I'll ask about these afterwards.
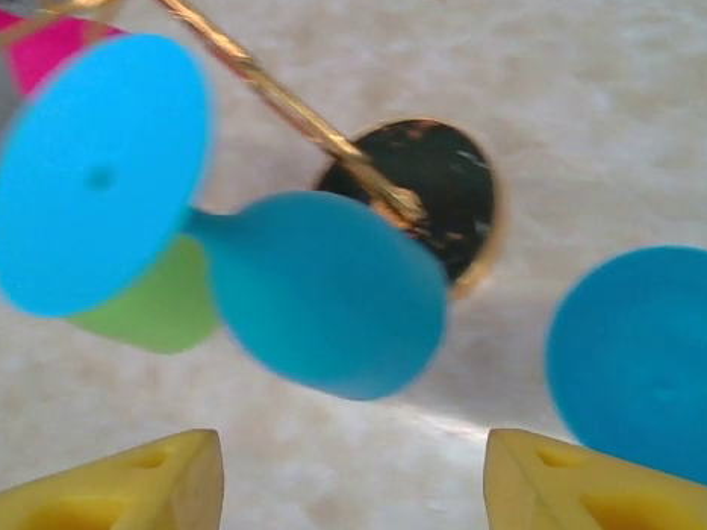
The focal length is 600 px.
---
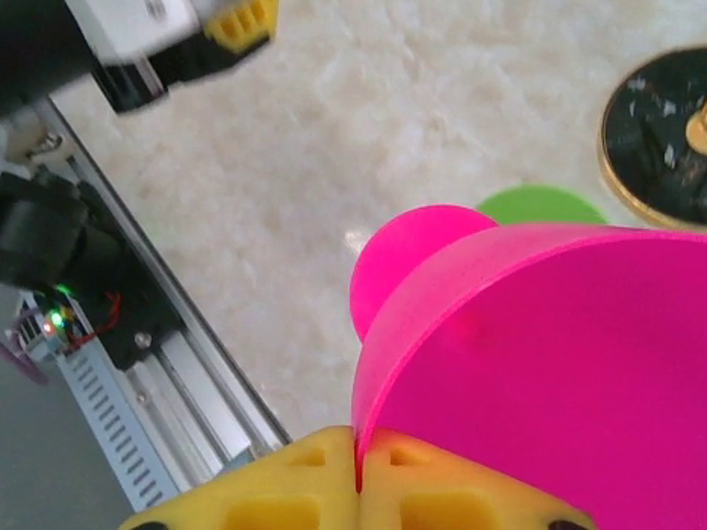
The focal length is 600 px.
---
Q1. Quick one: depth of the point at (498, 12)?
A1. The z-distance from the camera to the point at (498, 12) is 53.0 cm.

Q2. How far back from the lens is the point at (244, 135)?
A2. The camera is separated from the point at (244, 135) by 56.7 cm.

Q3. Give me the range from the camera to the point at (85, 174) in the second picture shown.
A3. The point at (85, 174) in the second picture shown lies at roughly 60.6 cm from the camera.

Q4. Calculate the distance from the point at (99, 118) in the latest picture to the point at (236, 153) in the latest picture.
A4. Between the point at (99, 118) in the latest picture and the point at (236, 153) in the latest picture, the distance is 18.0 cm.

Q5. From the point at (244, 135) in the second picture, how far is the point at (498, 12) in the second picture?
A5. A straight line from the point at (244, 135) in the second picture to the point at (498, 12) in the second picture would be 26.2 cm long.

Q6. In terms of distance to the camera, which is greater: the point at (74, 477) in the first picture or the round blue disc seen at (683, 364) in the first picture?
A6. Of the point at (74, 477) in the first picture and the round blue disc seen at (683, 364) in the first picture, the one with the larger depth is the round blue disc seen at (683, 364) in the first picture.

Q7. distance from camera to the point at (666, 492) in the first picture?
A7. Looking through the camera, the point at (666, 492) in the first picture is about 7.2 cm away.

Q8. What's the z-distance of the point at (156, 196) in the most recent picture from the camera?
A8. The range from the camera to the point at (156, 196) in the most recent picture is 57.3 cm.

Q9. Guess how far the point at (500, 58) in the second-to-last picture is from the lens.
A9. The depth of the point at (500, 58) in the second-to-last picture is 46.0 cm.

